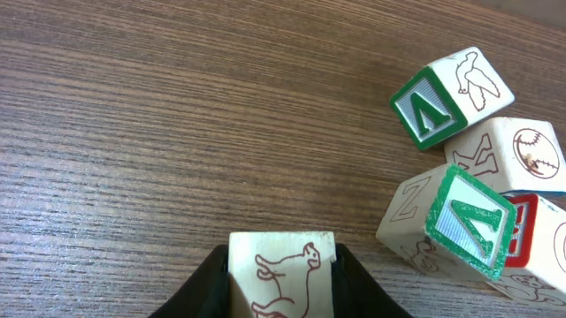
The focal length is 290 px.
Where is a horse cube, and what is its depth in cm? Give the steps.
Position in the image: (456, 92)
Endpoints: (431, 62), (466, 126)
Span in the image = sqrt((466 - 431)^2 + (126 - 62)^2) = 73 px
Real span: about 2.9 cm
Depth = focal length * real span / span in the image = 290 * 2.9 / 73 = 11.5 cm
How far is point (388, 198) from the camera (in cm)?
12.7
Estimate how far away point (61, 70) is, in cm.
11.5
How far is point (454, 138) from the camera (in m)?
0.13
